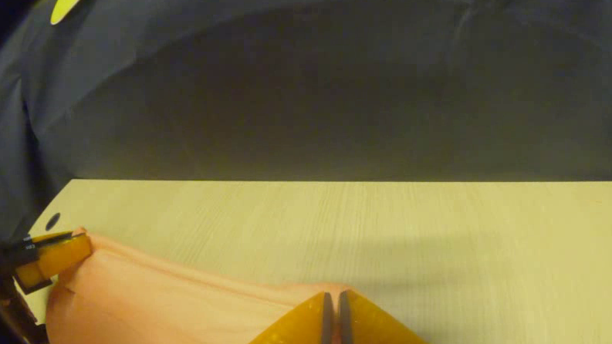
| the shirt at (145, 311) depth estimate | 15.2 cm |
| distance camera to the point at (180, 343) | 12.6 cm |
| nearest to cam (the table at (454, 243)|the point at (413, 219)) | the table at (454, 243) |
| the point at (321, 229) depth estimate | 19.9 cm |
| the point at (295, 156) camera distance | 25.9 cm |
